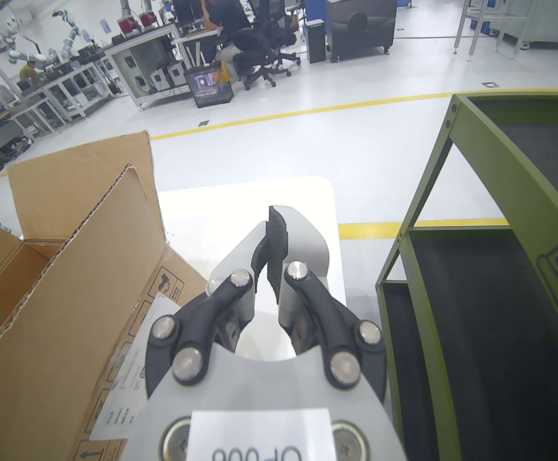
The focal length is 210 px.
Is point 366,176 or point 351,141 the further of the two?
point 351,141

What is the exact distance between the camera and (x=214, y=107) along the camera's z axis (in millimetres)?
2594

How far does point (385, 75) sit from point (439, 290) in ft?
8.808

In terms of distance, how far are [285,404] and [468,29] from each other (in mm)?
5048

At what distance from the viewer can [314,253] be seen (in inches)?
4.05

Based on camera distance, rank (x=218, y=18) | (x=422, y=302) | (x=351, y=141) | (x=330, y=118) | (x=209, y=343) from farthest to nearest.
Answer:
(x=218, y=18) > (x=330, y=118) > (x=351, y=141) > (x=422, y=302) > (x=209, y=343)

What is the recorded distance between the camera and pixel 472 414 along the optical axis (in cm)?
31.3

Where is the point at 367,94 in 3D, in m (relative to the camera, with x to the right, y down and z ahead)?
(0.993, -1.316, 1.993)

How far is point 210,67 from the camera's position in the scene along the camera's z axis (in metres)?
2.442

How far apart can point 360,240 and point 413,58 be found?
283.2 centimetres

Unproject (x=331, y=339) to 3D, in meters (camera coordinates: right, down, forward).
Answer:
(0.020, 0.036, 0.066)

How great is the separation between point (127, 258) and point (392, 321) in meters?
0.775

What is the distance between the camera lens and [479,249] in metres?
0.473

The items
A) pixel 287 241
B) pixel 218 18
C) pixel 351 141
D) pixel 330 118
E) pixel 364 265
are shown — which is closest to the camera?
pixel 287 241

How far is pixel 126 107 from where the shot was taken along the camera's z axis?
3557 mm

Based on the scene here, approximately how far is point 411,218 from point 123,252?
0.549 meters

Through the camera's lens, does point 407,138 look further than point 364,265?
Yes

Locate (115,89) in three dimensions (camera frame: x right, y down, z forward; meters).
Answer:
(-3.160, -2.849, 4.147)

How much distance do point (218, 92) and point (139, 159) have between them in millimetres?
2914

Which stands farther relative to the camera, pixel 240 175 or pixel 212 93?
pixel 212 93

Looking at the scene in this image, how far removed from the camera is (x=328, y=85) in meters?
2.302

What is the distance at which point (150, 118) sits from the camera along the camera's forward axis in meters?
2.869

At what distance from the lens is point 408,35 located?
292.5 cm
